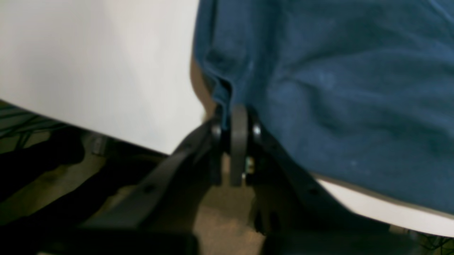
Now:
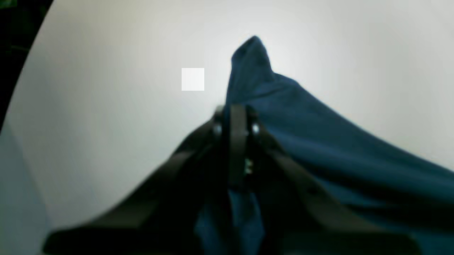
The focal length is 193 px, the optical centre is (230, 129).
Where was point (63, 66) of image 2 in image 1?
out of view
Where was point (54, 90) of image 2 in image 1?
out of view
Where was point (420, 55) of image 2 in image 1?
out of view
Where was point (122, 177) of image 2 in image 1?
out of view
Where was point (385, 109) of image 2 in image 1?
out of view
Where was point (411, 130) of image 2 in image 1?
out of view
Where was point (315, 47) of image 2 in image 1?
out of view
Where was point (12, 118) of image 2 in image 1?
out of view
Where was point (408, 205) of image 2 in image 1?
out of view
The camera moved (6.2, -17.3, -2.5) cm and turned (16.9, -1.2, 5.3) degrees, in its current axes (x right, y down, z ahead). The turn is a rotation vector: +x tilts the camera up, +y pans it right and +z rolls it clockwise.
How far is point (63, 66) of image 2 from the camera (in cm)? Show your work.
Match in image 1: out of view, so can't triangulate
Estimated depth ≈ 18.4 cm
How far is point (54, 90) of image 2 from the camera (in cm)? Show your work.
Match in image 1: out of view, so can't triangulate
Estimated depth ≈ 18.0 cm
